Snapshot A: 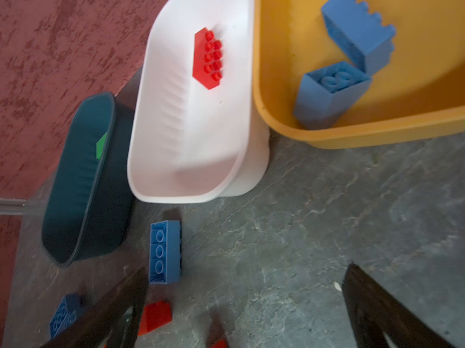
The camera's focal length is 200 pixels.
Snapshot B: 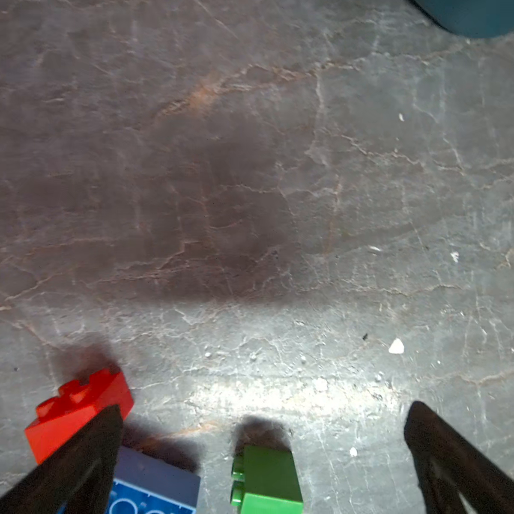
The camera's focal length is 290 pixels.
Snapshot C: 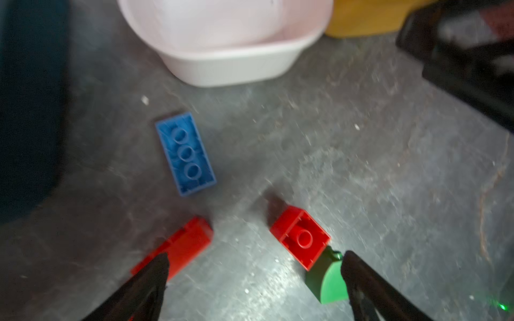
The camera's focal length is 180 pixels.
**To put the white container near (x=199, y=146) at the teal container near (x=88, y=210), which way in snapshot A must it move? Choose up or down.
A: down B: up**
A

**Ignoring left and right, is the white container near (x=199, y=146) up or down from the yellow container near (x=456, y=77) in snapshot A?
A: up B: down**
B

